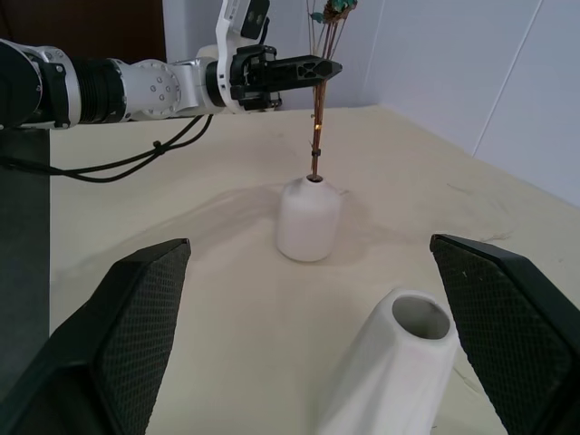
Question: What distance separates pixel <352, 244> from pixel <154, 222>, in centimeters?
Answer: Straight line: 24.3 cm.

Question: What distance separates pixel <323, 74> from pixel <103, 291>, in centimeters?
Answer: Straight line: 29.7 cm.

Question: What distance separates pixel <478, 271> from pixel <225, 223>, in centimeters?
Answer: Straight line: 38.6 cm.

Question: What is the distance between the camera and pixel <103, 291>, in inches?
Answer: I'd estimate 2.7 in.

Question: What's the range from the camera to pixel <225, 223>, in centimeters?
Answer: Pixel <225, 223> sits about 44.8 cm away.

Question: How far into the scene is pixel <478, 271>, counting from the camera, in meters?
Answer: About 0.081 m.

